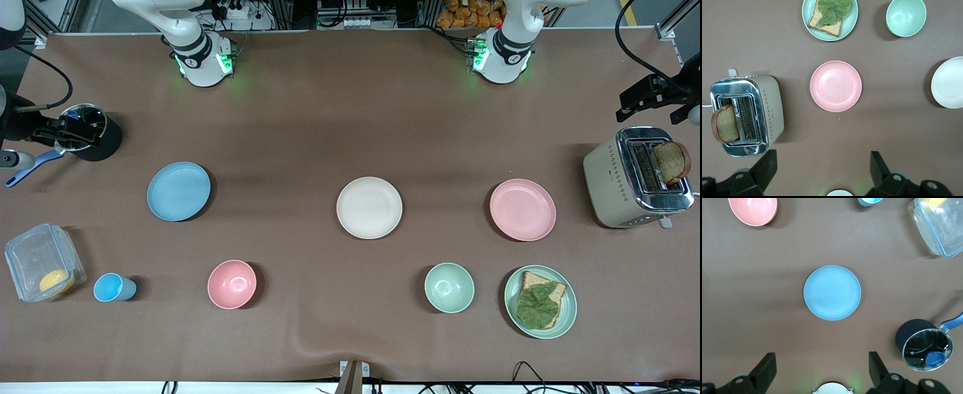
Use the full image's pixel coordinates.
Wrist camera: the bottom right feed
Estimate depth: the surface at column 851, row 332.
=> around 62.2cm
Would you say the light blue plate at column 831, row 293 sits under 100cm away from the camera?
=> yes
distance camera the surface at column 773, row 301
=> around 59.1cm
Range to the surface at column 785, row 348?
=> around 64.8cm
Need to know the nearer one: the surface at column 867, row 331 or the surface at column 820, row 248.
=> the surface at column 820, row 248
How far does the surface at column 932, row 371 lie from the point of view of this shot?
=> around 66.7cm
